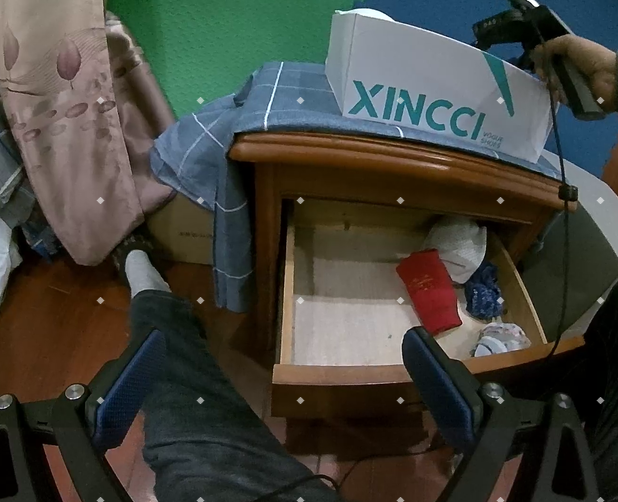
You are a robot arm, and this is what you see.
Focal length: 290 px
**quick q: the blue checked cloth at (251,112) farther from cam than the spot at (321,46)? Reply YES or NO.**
NO

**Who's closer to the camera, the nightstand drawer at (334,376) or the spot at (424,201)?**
The nightstand drawer at (334,376) is in front.

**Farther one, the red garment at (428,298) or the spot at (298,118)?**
The red garment at (428,298), I'd say.

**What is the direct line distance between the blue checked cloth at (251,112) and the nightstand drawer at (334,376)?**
I get 247 mm.

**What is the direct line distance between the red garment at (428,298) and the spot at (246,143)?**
roughly 301 mm

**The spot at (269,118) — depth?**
239 mm or so.

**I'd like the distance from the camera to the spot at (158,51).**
Roughly 527 mm from the viewpoint.

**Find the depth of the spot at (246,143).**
The camera is 238 mm from the spot at (246,143).

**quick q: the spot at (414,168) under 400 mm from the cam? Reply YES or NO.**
YES

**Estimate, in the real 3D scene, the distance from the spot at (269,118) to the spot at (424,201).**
~200 mm

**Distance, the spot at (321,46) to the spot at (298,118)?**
It comes to 452 mm.

